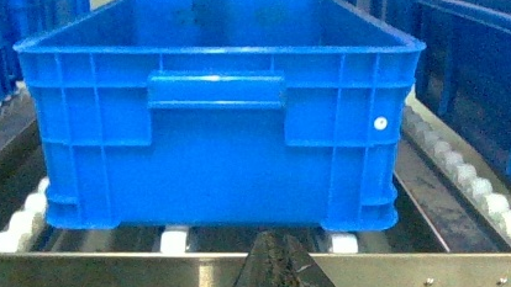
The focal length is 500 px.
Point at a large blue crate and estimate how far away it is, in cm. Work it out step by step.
Position in the image: (217, 106)
Edge pixels: (37, 108), (401, 110)
Size in the image = √((401 - 37)² + (110 - 108)²) = 364 px
Real size ≈ 28.3 cm
Distance from the camera = focal length · real size / size in the image = 500 · 28.3 / 364 = 38.9 cm
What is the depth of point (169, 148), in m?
0.395
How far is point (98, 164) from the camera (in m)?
0.406
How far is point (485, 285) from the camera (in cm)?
37.2
